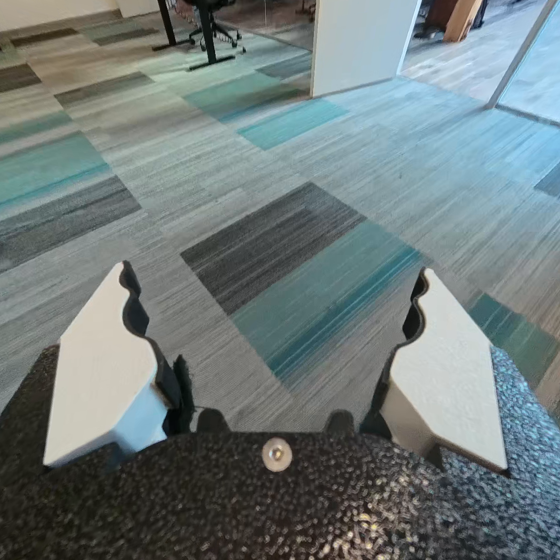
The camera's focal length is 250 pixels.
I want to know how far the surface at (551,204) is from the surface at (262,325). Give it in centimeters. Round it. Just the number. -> 173
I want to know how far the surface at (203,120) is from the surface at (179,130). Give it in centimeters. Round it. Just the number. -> 23
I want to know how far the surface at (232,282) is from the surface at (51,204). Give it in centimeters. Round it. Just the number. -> 132
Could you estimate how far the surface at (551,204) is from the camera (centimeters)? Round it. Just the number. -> 143
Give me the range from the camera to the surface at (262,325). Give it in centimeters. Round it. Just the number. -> 104
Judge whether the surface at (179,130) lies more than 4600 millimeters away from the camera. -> no
